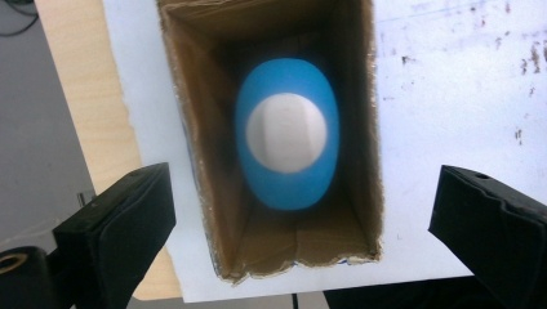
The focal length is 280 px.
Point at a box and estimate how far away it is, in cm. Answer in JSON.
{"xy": [268, 241], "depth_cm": 19.9}
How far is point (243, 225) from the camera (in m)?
0.218
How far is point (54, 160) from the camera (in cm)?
105.0
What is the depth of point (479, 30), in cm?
27.3
